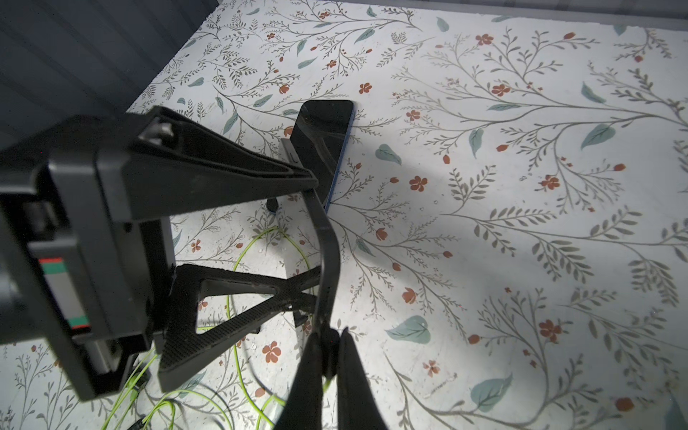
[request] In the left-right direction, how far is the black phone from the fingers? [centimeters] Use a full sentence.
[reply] The lateral offset of the black phone from the gripper fingertips is 1.6 centimetres to the left.
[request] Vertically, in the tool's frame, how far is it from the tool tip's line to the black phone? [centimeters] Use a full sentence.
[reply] To line the gripper up with the black phone in its own frame, it must move 4.0 centimetres up.
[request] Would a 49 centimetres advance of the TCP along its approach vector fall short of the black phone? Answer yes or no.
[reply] No.
